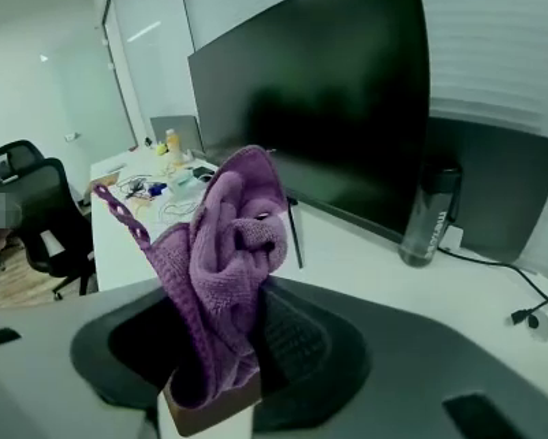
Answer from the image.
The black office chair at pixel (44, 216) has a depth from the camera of 68.4 cm.
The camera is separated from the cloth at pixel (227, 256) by 9.9 cm.
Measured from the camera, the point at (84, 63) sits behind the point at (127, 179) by 45.8 cm.
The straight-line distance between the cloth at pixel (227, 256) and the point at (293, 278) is 32.1 cm.
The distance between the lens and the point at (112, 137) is 198.5 cm.
